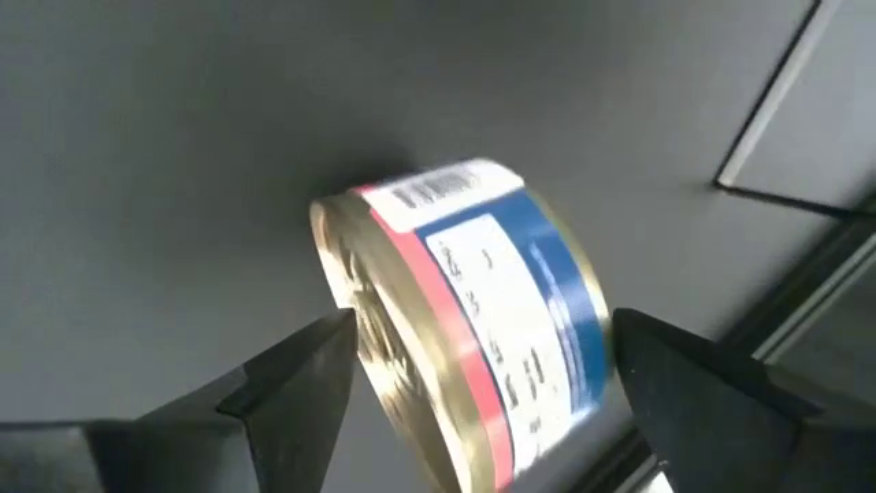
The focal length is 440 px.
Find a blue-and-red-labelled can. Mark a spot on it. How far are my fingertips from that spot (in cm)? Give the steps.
Where the fingertips would meet: at (482, 324), depth ≈ 10.9 cm
Blue-and-red-labelled can: at (457, 266), depth ≈ 8.3 cm
Ahead = object depth − fingertip depth = 8.3 − 10.9 = -2.6 cm
Right of the fingertips ≈ -0.7 cm
Down from the fingertips ≈ -1.5 cm
Straight-line distance = √(ahead² + right² + down²) = √((-2.6)² + (-0.7)² + (-1.5)²) = 3.1 cm
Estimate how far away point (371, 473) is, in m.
0.18
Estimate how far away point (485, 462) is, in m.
0.09
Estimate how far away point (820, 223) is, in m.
0.26
